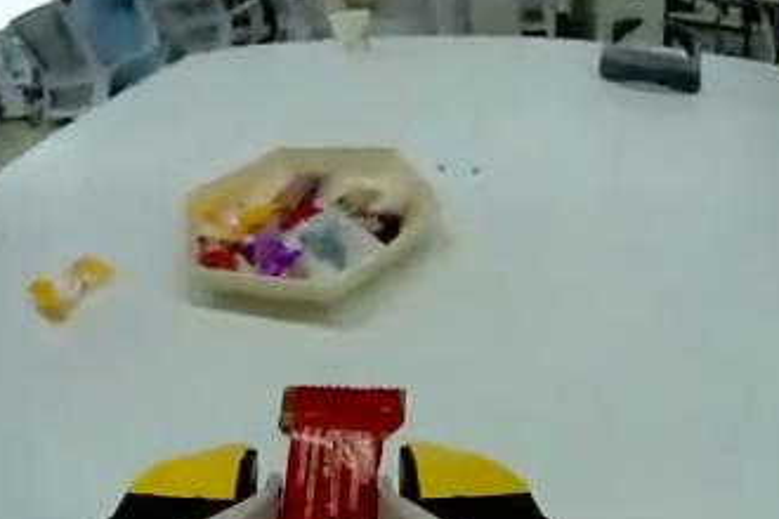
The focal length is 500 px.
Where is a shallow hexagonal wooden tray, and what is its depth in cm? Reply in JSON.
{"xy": [258, 182], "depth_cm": 46.8}
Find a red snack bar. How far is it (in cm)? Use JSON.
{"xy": [336, 425], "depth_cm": 12.3}
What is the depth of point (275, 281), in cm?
32.3
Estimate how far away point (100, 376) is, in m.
0.30
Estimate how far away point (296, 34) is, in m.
2.25
